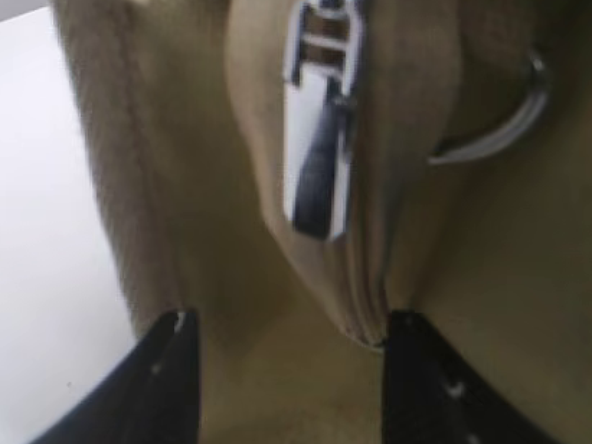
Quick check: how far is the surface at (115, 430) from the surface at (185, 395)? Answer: 2.3 cm
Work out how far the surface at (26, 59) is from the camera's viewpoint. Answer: 37.8 cm
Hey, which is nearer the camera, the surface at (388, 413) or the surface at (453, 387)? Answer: the surface at (453, 387)
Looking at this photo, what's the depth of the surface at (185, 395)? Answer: 10.5 cm
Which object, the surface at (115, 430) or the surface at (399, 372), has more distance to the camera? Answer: the surface at (399, 372)
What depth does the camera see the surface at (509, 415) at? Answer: 8.7 cm
